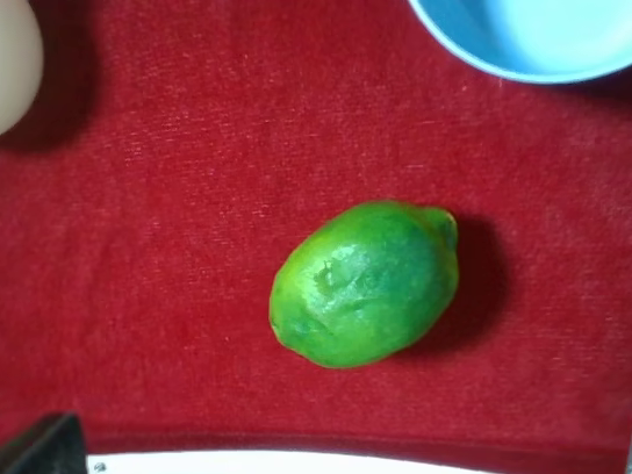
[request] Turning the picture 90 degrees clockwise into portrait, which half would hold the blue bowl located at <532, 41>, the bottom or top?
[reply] Bottom
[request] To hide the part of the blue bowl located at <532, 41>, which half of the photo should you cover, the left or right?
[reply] Right
